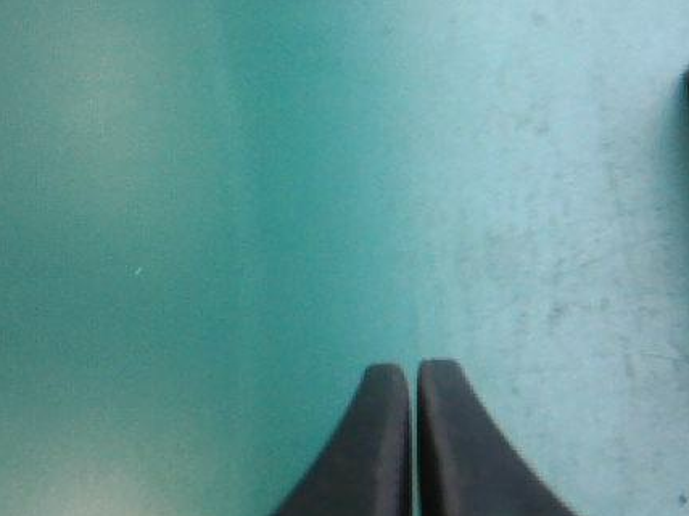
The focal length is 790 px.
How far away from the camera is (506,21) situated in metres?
0.348

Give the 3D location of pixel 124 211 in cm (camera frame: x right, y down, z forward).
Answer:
(-9.0, -1.9, 33.4)

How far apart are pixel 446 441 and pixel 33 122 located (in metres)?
0.301

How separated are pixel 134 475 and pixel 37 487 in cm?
3.5

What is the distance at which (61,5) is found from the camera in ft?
1.175

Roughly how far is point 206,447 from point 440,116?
0.164 metres

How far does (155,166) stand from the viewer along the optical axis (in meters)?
0.339

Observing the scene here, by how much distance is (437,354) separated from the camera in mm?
312

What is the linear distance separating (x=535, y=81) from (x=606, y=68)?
3.2 cm

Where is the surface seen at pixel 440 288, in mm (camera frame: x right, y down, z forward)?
(39, 12, 319)

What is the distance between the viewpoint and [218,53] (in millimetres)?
350

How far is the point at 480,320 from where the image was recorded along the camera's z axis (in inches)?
12.40

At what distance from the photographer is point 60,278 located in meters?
0.329

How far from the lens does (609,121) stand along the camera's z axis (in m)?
0.334

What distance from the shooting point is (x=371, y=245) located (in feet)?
1.073

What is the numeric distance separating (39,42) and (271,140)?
111 mm

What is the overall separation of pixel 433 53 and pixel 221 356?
0.518ft

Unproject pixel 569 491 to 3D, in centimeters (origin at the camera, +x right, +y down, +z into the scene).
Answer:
(8.3, 8.7, 29.7)
